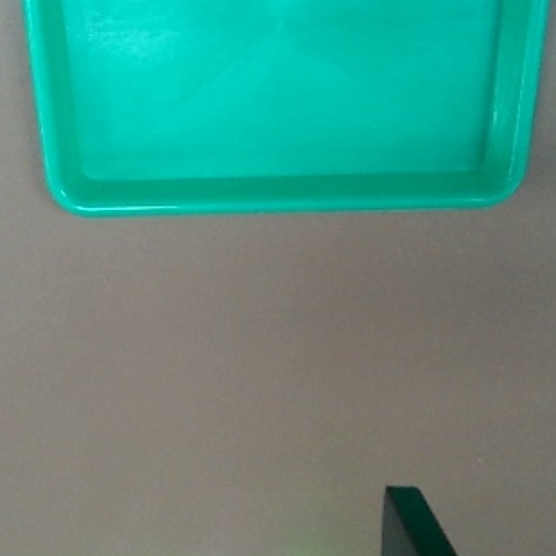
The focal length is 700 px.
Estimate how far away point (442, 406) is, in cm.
59.4
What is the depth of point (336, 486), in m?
0.63
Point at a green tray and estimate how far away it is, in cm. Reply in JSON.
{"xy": [280, 194], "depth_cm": 50.4}
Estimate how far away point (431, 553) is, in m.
0.12
